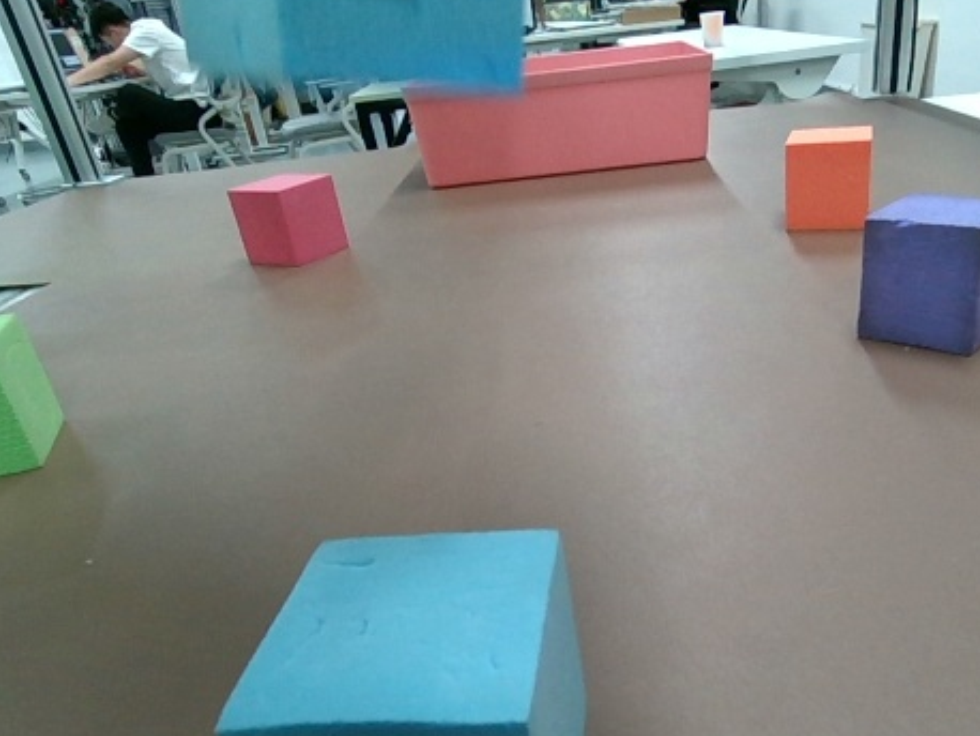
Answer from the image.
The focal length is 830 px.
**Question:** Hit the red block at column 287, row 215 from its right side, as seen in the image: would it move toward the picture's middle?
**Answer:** no

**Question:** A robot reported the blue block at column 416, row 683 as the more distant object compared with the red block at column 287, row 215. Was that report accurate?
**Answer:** no

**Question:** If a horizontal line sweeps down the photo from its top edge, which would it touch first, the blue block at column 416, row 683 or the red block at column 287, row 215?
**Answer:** the red block

